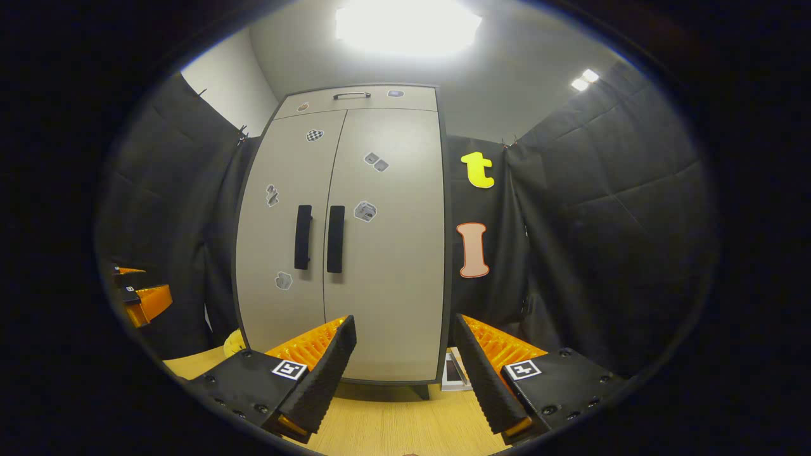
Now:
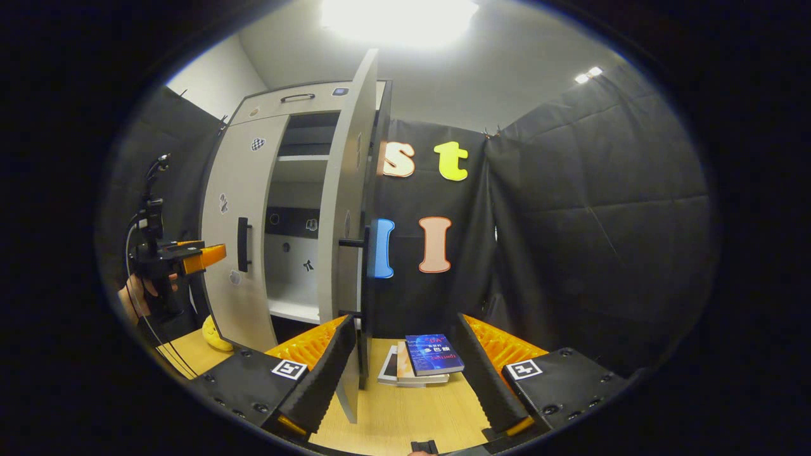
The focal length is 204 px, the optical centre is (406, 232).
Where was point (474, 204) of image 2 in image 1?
[503, 210]
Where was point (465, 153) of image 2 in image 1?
[489, 162]
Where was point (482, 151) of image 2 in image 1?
[503, 160]
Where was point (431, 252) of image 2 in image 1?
[470, 257]
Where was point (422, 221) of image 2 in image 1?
[459, 228]
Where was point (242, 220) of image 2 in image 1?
[303, 209]
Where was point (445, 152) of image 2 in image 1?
[471, 162]
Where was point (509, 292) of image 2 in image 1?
[547, 288]
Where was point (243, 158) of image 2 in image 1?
[296, 148]
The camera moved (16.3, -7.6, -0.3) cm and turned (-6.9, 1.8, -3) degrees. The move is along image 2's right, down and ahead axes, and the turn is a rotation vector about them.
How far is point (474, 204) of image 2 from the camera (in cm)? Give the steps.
Same point in image 1: (503, 210)
Lens distortion: too large to triangulate
Depth by eye ≈ 107.0 cm
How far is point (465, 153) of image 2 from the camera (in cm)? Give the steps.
Same point in image 1: (489, 162)
Lens distortion: too large to triangulate
Depth by eye ≈ 109.1 cm
